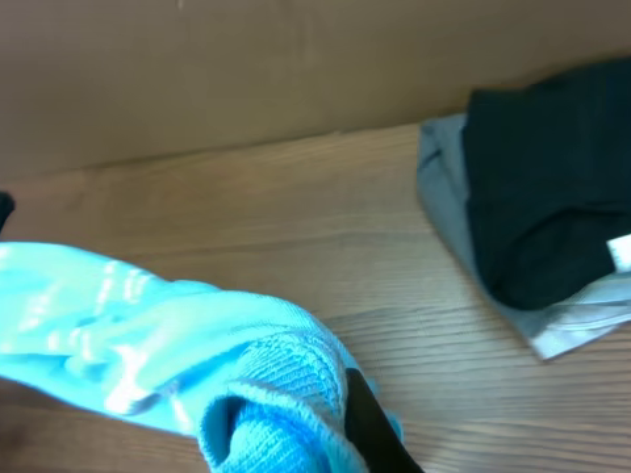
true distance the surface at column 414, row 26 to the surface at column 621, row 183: 25.9 cm.
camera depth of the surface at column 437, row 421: 44.2 cm.
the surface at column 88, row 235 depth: 68.0 cm.
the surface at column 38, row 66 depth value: 51.2 cm.
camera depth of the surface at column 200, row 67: 51.1 cm.
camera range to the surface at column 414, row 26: 44.9 cm.
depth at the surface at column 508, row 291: 37.3 cm.
